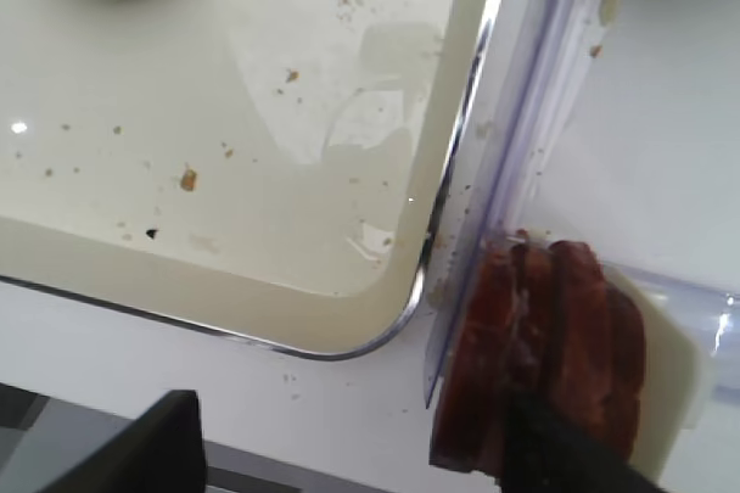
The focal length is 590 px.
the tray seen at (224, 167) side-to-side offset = 4.0 centimetres to the left
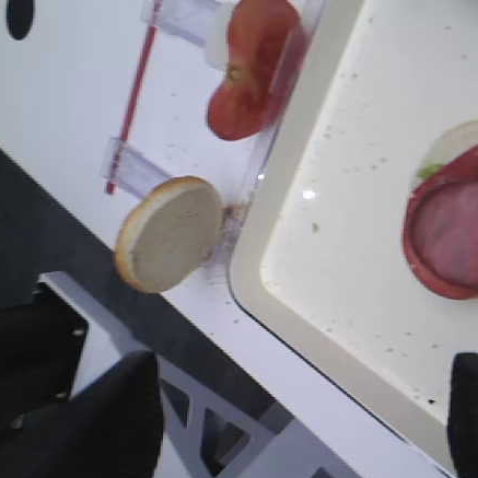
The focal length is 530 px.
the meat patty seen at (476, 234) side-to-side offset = 8.2 centimetres to the right
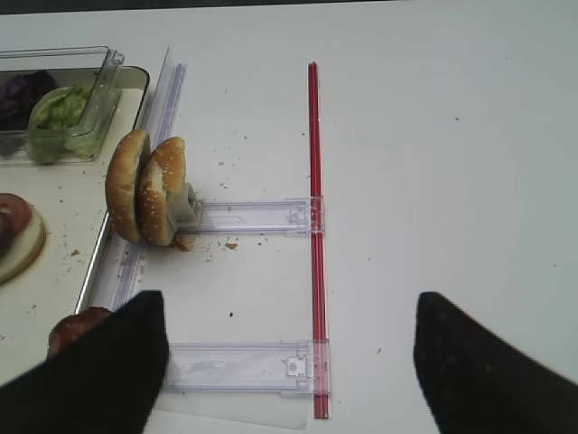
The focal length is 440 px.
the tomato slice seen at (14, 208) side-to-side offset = 24.6 centimetres to the left
